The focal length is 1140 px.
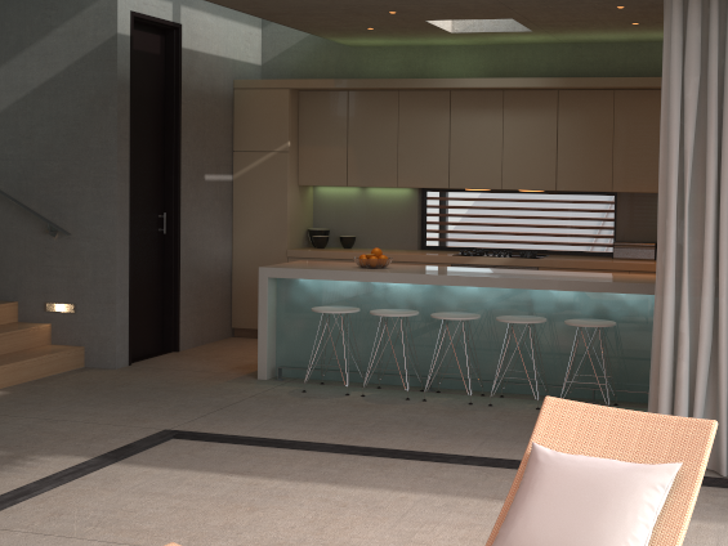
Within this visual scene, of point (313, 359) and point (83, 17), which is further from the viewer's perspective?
point (83, 17)

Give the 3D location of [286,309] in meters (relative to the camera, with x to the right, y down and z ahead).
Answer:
(-0.62, 0.29, 9.28)

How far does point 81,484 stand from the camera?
6213 mm

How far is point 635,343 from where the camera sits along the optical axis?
831 centimetres

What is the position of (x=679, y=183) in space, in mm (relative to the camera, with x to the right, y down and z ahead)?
(1794, -508, 6345)

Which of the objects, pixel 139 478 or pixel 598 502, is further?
pixel 139 478

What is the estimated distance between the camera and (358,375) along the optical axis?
9105mm

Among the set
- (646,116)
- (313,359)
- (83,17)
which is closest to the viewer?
(313,359)

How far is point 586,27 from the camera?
9602 mm

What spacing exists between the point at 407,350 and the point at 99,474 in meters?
2.80

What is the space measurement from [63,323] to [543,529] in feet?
22.2

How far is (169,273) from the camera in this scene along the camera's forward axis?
1055cm

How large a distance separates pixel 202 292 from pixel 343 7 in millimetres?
3411

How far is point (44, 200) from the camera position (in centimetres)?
980

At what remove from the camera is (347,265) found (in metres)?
9.37

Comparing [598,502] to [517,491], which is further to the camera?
[517,491]

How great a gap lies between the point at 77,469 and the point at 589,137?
585cm

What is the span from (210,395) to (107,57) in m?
3.00

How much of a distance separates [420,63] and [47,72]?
3609mm

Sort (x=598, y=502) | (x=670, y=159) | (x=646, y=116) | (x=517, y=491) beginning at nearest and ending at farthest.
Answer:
(x=598, y=502) → (x=517, y=491) → (x=670, y=159) → (x=646, y=116)

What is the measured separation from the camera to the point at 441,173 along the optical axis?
35.8ft

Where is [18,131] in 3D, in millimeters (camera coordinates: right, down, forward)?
(-2901, -1196, 9848)

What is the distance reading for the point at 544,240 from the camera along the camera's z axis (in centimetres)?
1116
